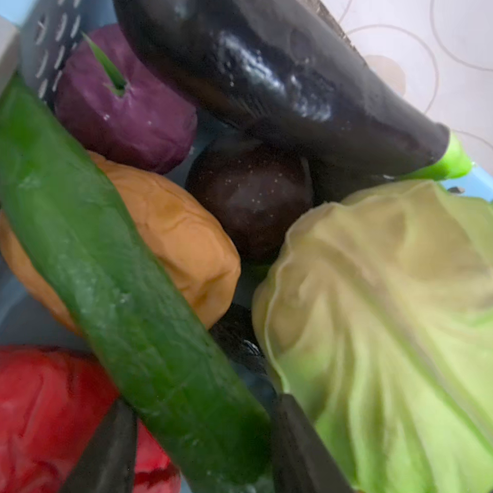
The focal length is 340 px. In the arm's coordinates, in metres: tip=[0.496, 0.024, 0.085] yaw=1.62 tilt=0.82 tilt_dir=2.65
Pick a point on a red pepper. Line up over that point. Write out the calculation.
Red pepper: at (60, 404)
Spot straight below the gripper: (198, 421)
Error right in the picture ~ -0.035 m
Error up in the picture ~ 0.007 m
Picture right, in the arm's axes = (cos(yaw), sin(yaw)) = (cos(1.62), sin(1.62)) = (-0.049, 0.999)
Picture up, in the arm's axes = (-sin(yaw), cos(yaw)) = (-0.999, -0.049)
Move = error right * picture right + error up * picture up = -0.035 * (-0.049, 0.999) + 0.007 * (-0.999, -0.049) = (-0.005, -0.035) m
Goal = tip + move = (0.496, 0.024) + (-0.005, -0.035) = (0.491, -0.011) m
Length of the move = sqrt((-0.005)**2 + (-0.035)**2) = 0.035 m
Lined up to begin with (within 0.02 m)? 0.035 >= 0.02, so no
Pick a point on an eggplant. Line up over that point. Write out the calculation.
Eggplant: at (217, 27)
Spot straight below the gripper: (198, 421)
Error right in the picture ~ -0.008 m (measured in the arm's xy plane; from this camera angle, the point appears right of the landing spot)
Error up in the picture ~ 0.094 m
Picture right, in the arm's axes = (cos(yaw), sin(yaw)) = (cos(1.62), sin(1.62)) = (-0.049, 0.999)
Picture up, in the arm's axes = (-sin(yaw), cos(yaw)) = (-0.999, -0.049)
Move = error right * picture right + error up * picture up = -0.008 * (-0.049, 0.999) + 0.094 * (-0.999, -0.049) = (-0.094, -0.013) m
Goal = tip + move = (0.496, 0.024) + (-0.094, -0.013) = (0.402, 0.011) m
Length of the move = sqrt((-0.094)**2 + (-0.013)**2) = 0.095 m
Lined up to begin with (within 0.02 m)? 0.095 >= 0.02, so no
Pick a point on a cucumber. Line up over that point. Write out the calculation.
Cucumber: at (169, 369)
Spot straight below the gripper: (198, 421)
Error right in the picture ~ -0.016 m
Error up in the picture ~ 0.017 m
Picture right, in the arm's axes = (cos(yaw), sin(yaw)) = (cos(1.62), sin(1.62)) = (-0.049, 0.999)
Picture up, in the arm's axes = (-sin(yaw), cos(yaw)) = (-0.999, -0.049)
Move = error right * picture right + error up * picture up = -0.016 * (-0.049, 0.999) + 0.017 * (-0.999, -0.049) = (-0.016, -0.017) m
Goal = tip + move = (0.496, 0.024) + (-0.016, -0.017) = (0.480, 0.007) m
Length of the move = sqrt((-0.016)**2 + (-0.017)**2) = 0.023 m
Lined up to begin with (within 0.02 m)? 0.023 >= 0.02, so no
